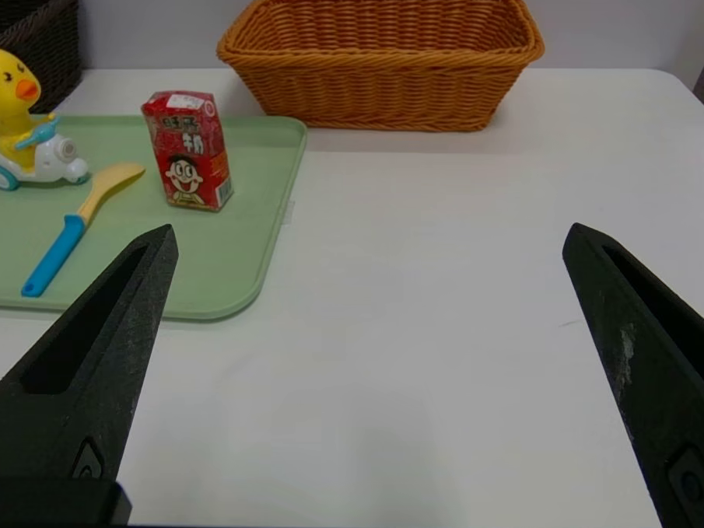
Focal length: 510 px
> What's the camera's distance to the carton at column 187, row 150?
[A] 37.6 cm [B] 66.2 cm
[A]
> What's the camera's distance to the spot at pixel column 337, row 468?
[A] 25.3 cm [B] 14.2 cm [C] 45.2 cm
[A]
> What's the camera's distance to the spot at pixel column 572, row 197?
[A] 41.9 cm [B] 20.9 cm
[A]
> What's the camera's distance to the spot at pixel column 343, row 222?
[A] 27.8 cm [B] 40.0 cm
[B]
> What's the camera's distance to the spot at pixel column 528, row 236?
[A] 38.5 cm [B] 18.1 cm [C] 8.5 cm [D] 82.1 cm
[A]
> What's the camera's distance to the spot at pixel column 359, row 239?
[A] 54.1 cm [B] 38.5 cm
[B]
